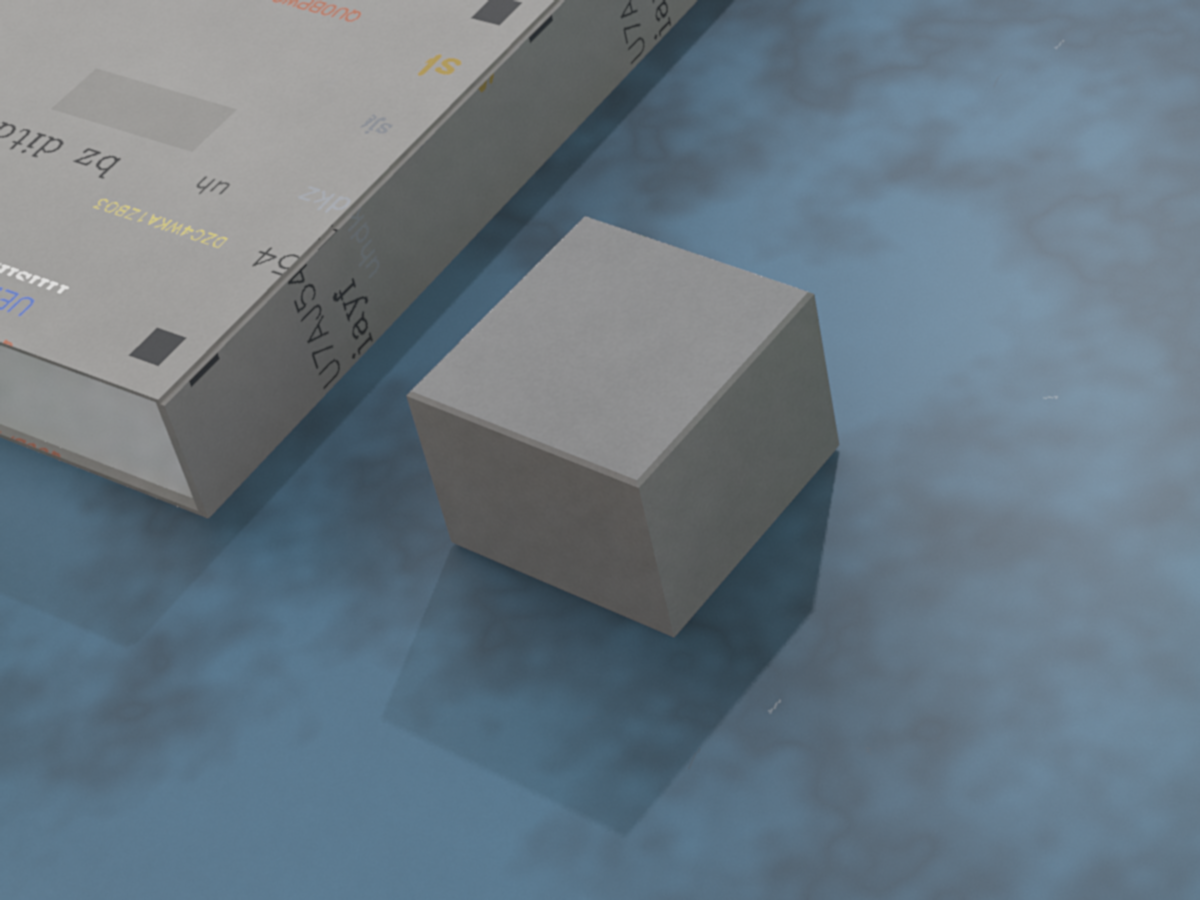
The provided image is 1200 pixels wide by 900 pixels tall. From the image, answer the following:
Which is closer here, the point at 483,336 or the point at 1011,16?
the point at 483,336

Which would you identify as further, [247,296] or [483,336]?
[247,296]

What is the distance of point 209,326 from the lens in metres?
0.472

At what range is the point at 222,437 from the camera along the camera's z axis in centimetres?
47.6

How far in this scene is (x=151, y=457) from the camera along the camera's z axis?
481 mm

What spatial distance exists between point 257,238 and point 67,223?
0.038 m

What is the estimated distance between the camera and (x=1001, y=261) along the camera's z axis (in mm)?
491

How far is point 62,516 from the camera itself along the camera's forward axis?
0.487 metres

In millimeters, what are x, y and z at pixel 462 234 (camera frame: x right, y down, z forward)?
(-25, -39, 518)

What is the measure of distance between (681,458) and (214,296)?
0.098 metres

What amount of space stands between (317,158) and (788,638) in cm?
13.0

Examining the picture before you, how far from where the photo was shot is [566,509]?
434mm

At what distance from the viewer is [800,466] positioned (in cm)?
45.6

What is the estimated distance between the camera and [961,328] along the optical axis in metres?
0.480

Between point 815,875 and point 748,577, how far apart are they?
6.0 cm

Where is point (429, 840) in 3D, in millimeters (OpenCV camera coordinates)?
(-25, 58, 421)

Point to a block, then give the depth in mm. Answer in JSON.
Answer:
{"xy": [628, 421], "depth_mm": 427}
